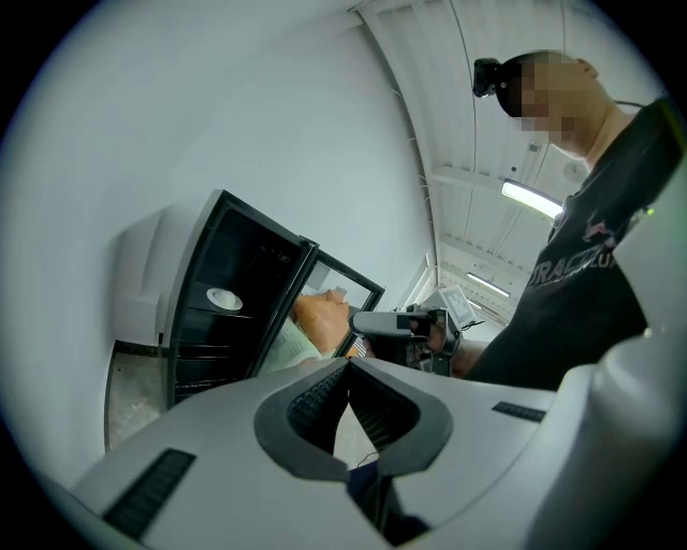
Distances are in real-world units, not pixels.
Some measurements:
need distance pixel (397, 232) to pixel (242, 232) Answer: 203.2 cm
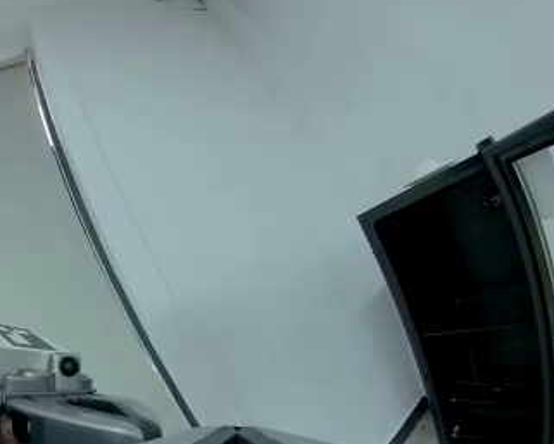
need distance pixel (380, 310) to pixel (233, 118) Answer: 109.5 cm
